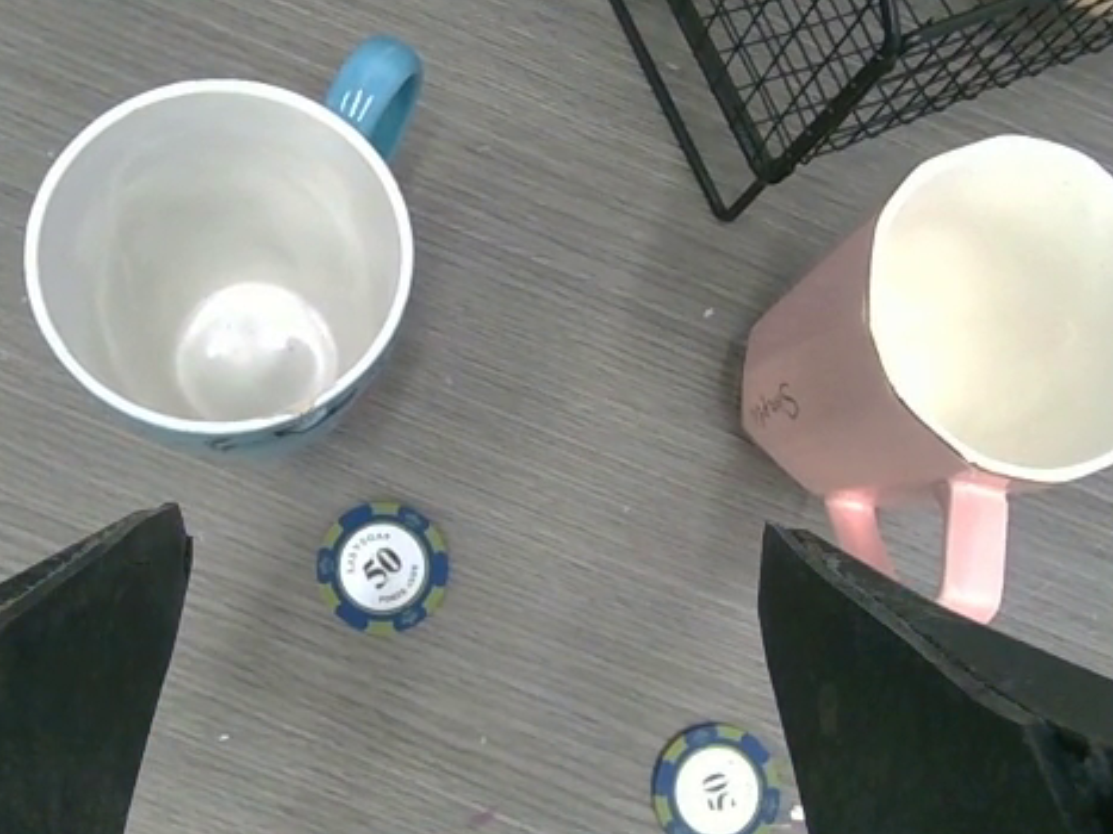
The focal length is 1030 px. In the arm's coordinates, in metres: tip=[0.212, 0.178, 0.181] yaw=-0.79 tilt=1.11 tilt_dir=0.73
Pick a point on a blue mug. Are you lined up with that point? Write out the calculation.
Blue mug: at (218, 229)
Spot straight below the gripper: (419, 611)
Error right in the picture: about -0.061 m
Error up in the picture: about 0.102 m
Picture right, in the arm's axes = (cos(yaw), sin(yaw)) = (cos(-0.79), sin(-0.79)) = (0.704, -0.710)
Picture up, in the arm's axes = (-sin(yaw), cos(yaw)) = (0.710, 0.704)
Move = error right * picture right + error up * picture up = -0.061 * (0.704, -0.710) + 0.102 * (0.710, 0.704) = (0.029, 0.115) m
Target = tip + move = (0.212, 0.178) + (0.029, 0.115) = (0.241, 0.293) m
Distance to move = sqrt(0.029^2 + 0.115^2) = 0.119 m
Lined up (within 0.02 m)? 0.119 >= 0.02, so no
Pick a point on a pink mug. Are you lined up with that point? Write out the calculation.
Pink mug: at (961, 372)
Spot straight below the gripper: (419, 611)
Error right in the picture: about 0.142 m
Error up in the picture: about 0.061 m
Picture right, in the arm's axes = (cos(yaw), sin(yaw)) = (cos(-0.79), sin(-0.79)) = (0.704, -0.710)
Picture up, in the arm's axes = (-sin(yaw), cos(yaw)) = (0.710, 0.704)
Move = error right * picture right + error up * picture up = 0.142 * (0.704, -0.710) + 0.061 * (0.710, 0.704) = (0.143, -0.058) m
Target = tip + move = (0.212, 0.178) + (0.143, -0.058) = (0.355, 0.120) m
Distance to move = sqrt(0.143^2 + (-0.058)^2) = 0.154 m
Lined up (within 0.02 m)? 0.154 >= 0.02, so no
